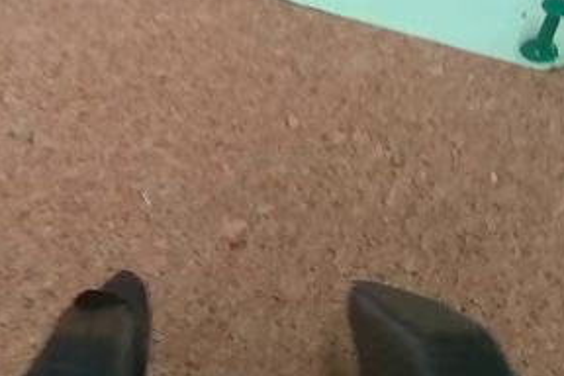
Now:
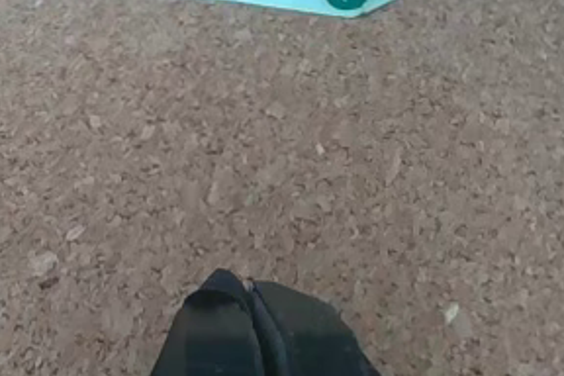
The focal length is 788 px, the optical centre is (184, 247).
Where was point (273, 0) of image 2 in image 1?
[468, 44]
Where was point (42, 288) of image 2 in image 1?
[231, 247]
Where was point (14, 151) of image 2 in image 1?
[220, 135]
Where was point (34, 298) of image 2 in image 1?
[223, 254]
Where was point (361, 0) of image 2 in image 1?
[552, 56]
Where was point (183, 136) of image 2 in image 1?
[370, 146]
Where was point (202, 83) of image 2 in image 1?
[393, 105]
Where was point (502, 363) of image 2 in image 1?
out of view
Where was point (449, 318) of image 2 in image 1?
out of view
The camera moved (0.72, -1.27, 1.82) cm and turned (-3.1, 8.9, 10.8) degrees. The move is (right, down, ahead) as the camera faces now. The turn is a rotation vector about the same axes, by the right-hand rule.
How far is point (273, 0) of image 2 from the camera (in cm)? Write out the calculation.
Match in image 1: (468, 44)
Lens distortion: small
With the camera's turn undone = (468, 44) rotated by (3.1, -8.9, -10.8) degrees = (295, -31)
Parallax in y = -31 - 0 = -31 px
Pixels from centre = -31 - 247 = -278 px
Depth = (focal length * move down - pixels from centre * move ahead) / parallax = (788 * (-1.27) - (-278) * 1.82) / (-31) = (-1000.76 - (-505.96)) / (-31) = -494.8 / (-31) = 16.0 cm
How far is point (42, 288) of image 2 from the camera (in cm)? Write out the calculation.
Match in image 1: (231, 247)
Lens distortion: small
With the camera's turn undone = (231, 247) rotated by (3.1, -8.9, -10.8) degrees = (104, 207)
Parallax in y = 207 - 288 = -81 px
Pixels from centre = 207 - 247 = -40 px
Depth = (focal length * move down - pixels from centre * move ahead) / parallax = (788 * (-1.27) - (-40) * 1.82) / (-81) = (-1000.76 - (-72.8)) / (-81) = -927.96 / (-81) = 11.5 cm
